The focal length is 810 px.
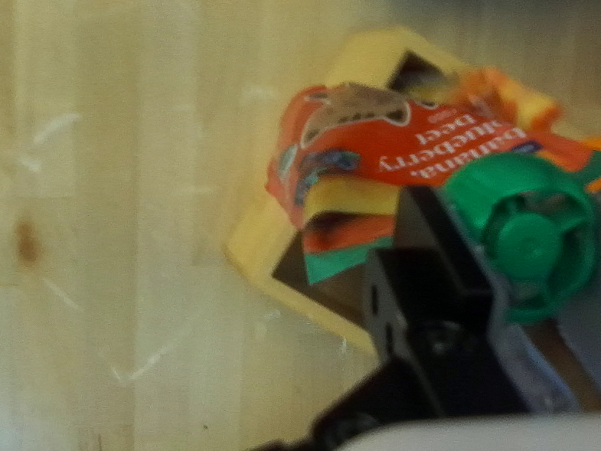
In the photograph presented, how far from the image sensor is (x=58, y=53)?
352 mm

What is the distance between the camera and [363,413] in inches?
4.29

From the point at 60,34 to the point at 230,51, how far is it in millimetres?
79

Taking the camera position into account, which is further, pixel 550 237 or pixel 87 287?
pixel 87 287

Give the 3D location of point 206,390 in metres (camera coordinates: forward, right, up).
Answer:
(0.411, -0.049, -0.085)

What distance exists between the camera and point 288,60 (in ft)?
1.266

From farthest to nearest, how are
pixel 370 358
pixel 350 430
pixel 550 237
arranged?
pixel 370 358 → pixel 550 237 → pixel 350 430

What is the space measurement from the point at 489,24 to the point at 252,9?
12.1 cm

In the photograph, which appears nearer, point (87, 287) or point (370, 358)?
point (87, 287)

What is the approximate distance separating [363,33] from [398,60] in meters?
0.042

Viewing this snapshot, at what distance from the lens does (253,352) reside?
1.360ft

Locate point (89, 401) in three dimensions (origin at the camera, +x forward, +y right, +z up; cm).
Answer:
(39.3, -10.6, -8.8)

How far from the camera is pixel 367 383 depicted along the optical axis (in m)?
0.117

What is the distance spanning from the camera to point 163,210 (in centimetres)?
38.3

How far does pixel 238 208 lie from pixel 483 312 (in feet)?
0.916

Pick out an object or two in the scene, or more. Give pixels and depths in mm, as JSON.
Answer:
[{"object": "green-capped pouch", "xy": [530, 233], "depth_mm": 159}]

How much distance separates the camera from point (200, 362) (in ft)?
1.333

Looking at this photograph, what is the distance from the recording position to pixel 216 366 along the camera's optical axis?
40.9 cm
